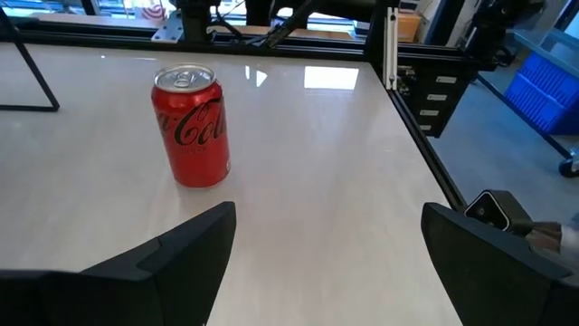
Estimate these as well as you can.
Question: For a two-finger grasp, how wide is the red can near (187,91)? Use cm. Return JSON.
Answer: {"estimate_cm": 6.0}

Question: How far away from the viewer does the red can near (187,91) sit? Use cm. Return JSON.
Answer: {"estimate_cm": 24.7}

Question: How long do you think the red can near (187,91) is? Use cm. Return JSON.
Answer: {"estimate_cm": 13.0}

